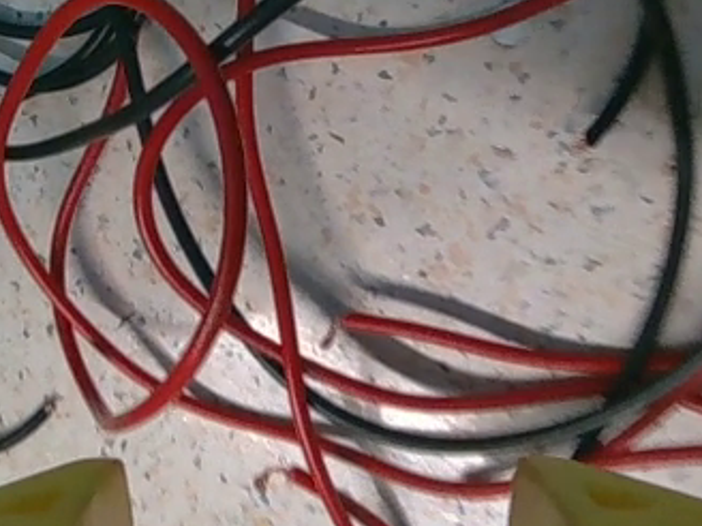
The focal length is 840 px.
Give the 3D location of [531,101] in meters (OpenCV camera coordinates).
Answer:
(0.031, -0.028, 0.146)

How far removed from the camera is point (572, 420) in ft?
0.504

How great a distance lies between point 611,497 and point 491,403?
0.253 ft

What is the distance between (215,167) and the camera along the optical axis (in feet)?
0.554

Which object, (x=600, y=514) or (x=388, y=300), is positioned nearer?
(x=600, y=514)

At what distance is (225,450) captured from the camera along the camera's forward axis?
7.31 inches

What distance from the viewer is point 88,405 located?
0.632 ft

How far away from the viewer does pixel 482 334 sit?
0.161 metres

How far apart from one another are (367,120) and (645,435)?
76 millimetres

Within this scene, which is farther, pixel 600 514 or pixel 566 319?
pixel 566 319

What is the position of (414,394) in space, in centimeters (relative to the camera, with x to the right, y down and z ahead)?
(1.2, 2.5, 16.4)

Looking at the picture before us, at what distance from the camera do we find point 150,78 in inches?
6.61

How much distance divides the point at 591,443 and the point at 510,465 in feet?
0.057

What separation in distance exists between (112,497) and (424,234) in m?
0.086

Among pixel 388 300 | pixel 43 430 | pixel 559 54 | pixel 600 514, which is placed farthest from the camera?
pixel 43 430

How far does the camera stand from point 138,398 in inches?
7.48

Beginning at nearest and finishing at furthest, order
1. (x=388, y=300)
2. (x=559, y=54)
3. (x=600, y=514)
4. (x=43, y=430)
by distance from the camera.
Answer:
1. (x=600, y=514)
2. (x=559, y=54)
3. (x=388, y=300)
4. (x=43, y=430)

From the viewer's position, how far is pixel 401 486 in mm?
173

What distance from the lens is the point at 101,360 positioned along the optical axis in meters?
0.190

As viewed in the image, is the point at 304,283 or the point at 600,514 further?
the point at 304,283

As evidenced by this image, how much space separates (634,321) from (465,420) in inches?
1.46

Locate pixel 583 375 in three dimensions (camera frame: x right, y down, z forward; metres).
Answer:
(0.042, 0.020, 0.156)
